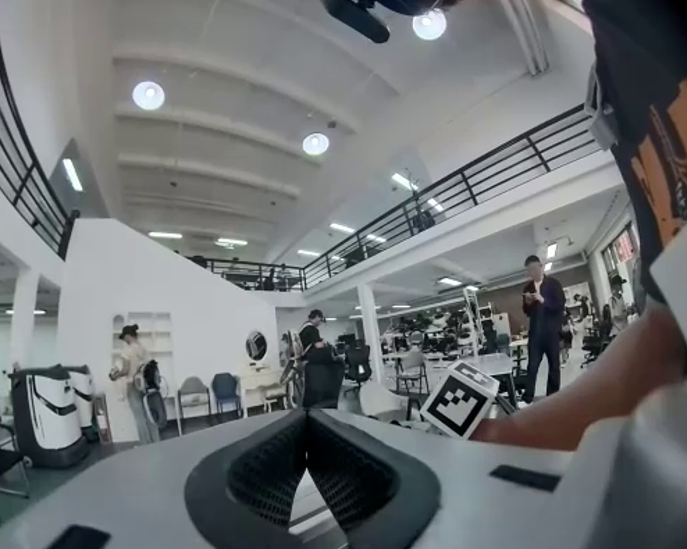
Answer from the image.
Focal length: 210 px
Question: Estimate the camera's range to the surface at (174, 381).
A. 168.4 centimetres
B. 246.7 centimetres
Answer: B. 246.7 centimetres

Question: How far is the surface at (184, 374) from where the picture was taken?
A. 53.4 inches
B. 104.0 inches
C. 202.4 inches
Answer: B. 104.0 inches

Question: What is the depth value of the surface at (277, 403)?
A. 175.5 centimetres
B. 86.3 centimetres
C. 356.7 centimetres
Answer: C. 356.7 centimetres

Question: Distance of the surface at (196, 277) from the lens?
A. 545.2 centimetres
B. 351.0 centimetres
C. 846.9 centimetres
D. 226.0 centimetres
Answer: B. 351.0 centimetres

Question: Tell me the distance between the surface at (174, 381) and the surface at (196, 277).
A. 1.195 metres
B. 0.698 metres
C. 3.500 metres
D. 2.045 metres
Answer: D. 2.045 metres

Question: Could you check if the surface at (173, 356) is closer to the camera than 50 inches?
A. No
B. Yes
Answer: A. No

